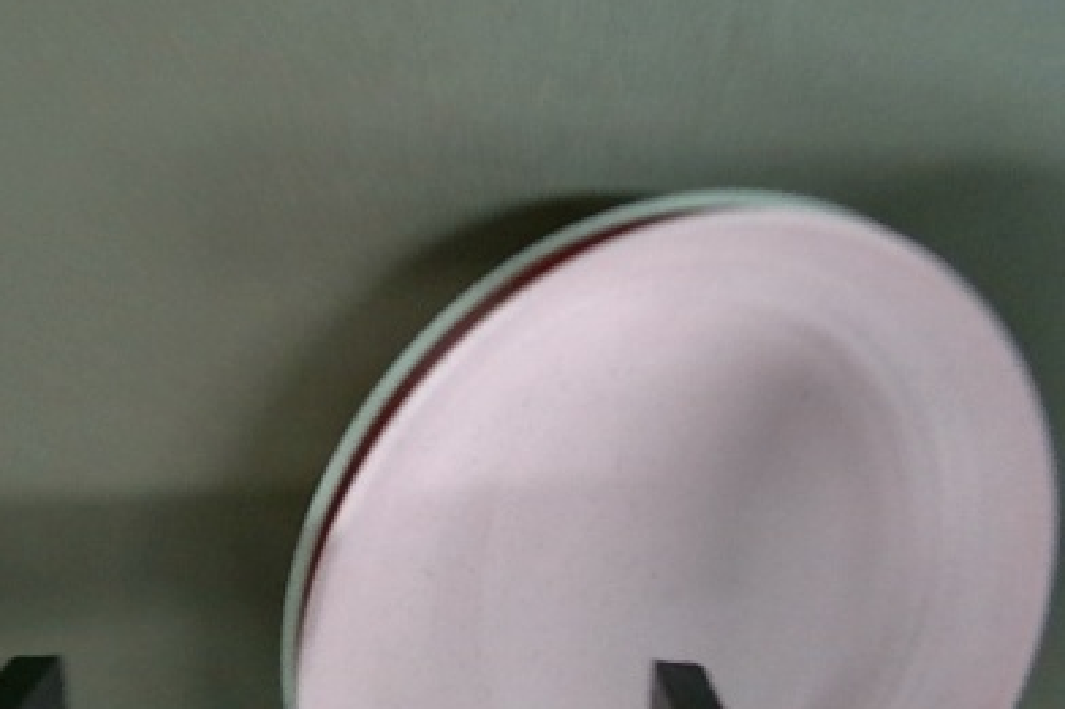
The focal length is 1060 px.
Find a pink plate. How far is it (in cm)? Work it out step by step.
Position in the image: (683, 579)
Endpoints: (286, 702), (1046, 432)
Apparent size = √((1046 − 286)² + (702 − 432)²) = 807 px
Physical size ≈ 18.5 cm
Distance = focal length × physical size / apparent size = 1060 × 18.5 / 807 = 24.3 cm
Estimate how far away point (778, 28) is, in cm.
25.0
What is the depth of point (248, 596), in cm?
24.3
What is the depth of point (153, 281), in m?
0.221
